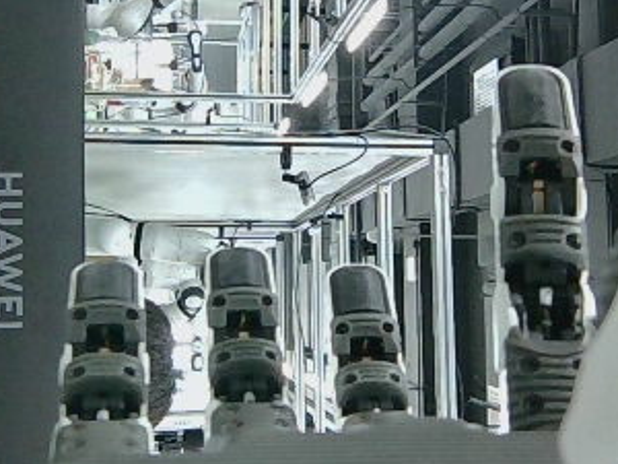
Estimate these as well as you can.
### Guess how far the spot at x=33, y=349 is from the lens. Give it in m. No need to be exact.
Looks like 0.66 m.

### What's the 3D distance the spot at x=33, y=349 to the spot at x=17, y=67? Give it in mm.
About 195 mm, straight-line.

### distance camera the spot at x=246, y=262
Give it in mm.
265 mm.

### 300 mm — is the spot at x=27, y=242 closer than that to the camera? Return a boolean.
False

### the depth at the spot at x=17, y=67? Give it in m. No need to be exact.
It's roughly 0.65 m from the lens.

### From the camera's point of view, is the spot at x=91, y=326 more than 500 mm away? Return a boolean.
False

